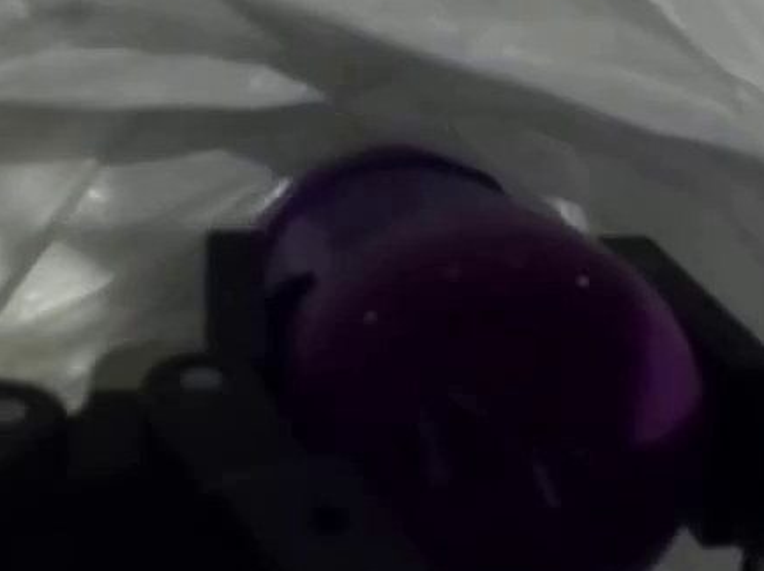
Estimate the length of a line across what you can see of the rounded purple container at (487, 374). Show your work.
Physical size: about 5.8 cm
Opposite edges: (300, 192), (665, 544)
Size in the image = sqrt((665 - 300)^2 + (544 - 192)^2) = 507 px
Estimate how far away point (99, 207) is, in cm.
17.6
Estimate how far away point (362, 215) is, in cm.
15.0
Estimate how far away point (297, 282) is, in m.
0.144
